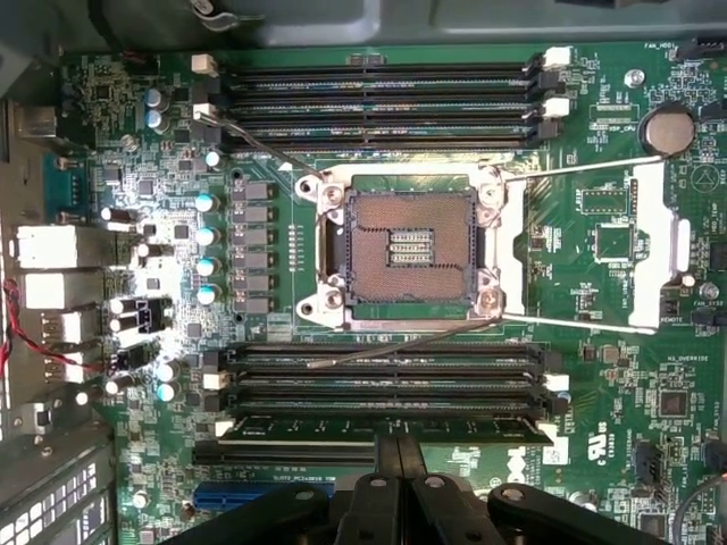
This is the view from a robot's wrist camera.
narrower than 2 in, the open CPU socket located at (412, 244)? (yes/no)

No

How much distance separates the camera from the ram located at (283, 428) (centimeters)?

Roughly 19.4 cm

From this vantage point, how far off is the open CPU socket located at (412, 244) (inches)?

Roughly 8.1 in

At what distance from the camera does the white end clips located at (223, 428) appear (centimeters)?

Roughly 19.5 cm

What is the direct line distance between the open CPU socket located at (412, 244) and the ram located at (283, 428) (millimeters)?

Roughly 100 mm

